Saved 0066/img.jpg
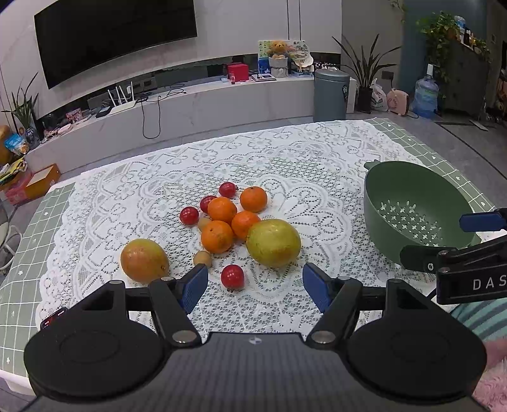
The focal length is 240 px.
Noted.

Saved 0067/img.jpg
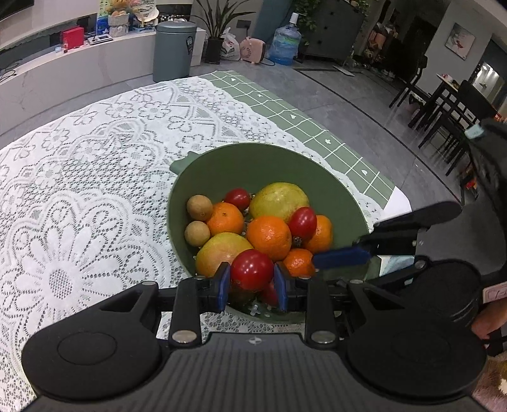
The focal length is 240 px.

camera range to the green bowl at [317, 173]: 27.4cm
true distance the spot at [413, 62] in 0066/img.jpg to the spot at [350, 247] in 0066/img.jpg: 264.9cm
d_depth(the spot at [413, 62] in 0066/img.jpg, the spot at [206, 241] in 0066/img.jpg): 138.7cm
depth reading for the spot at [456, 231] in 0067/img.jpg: 11.7cm
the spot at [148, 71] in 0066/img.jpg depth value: 139.4cm
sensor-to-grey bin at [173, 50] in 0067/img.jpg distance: 109.6cm
